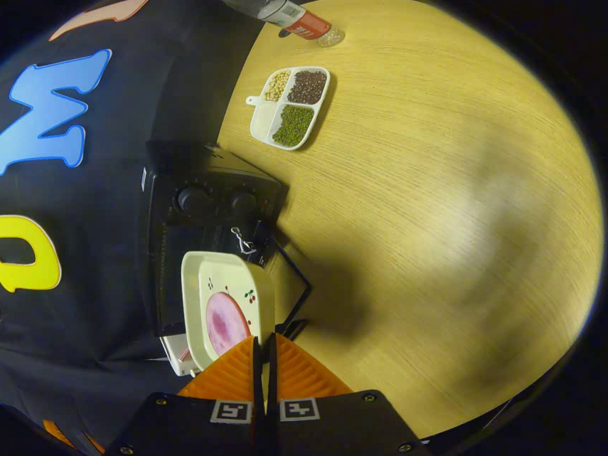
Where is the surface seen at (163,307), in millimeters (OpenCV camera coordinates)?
(-231, 151, 305)

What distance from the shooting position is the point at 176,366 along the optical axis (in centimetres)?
39.8

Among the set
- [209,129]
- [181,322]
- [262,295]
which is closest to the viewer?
[262,295]

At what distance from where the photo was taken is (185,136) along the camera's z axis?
0.44 meters

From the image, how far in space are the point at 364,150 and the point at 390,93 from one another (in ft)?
0.29

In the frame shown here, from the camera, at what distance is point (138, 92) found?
30.4 cm

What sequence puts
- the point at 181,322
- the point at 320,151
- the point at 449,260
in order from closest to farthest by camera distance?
the point at 449,260
the point at 320,151
the point at 181,322

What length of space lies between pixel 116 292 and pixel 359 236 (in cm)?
68.5

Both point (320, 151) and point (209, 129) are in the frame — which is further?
point (209, 129)

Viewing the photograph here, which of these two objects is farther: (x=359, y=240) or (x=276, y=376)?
(x=359, y=240)

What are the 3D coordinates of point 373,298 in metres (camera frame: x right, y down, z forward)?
(0.080, 0.086, 0.234)

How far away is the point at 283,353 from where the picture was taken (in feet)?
0.36

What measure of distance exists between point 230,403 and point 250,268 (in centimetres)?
9.3

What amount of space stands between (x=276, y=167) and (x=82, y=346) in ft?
2.92

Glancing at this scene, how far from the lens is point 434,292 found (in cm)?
18.3

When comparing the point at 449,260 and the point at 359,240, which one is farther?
the point at 359,240

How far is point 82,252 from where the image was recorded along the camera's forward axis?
382mm

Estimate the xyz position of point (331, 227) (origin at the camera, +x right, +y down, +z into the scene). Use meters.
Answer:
(0.034, -0.001, 0.280)

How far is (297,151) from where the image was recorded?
0.31 metres

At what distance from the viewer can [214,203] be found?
256mm

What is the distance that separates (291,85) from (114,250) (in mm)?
608

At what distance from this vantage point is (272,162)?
35.7cm

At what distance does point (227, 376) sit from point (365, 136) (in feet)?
0.89
